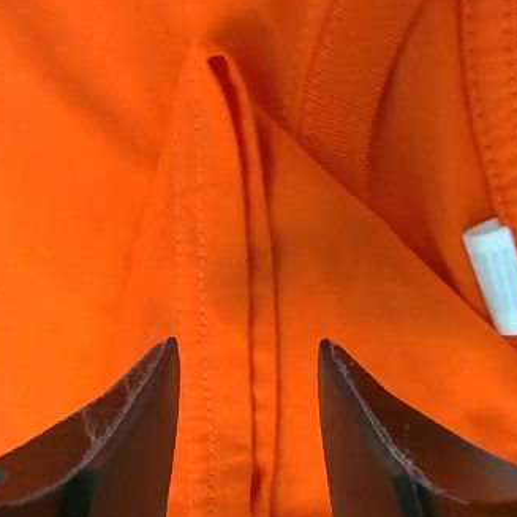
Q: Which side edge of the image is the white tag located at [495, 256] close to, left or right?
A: right
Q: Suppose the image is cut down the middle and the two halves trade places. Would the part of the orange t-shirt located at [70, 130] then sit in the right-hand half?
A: yes
